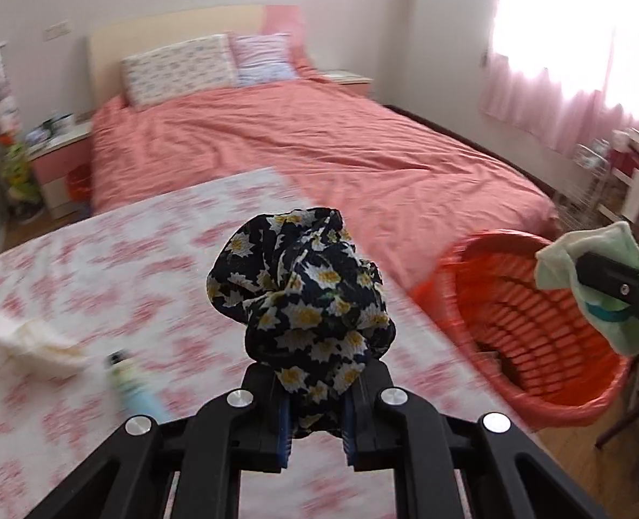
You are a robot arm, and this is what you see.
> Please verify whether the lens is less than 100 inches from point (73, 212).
yes
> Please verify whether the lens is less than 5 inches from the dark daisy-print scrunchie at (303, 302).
yes
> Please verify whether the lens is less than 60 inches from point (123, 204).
yes
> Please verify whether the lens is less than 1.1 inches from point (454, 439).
no
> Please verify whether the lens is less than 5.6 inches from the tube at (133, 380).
no
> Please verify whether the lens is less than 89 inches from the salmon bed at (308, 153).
yes
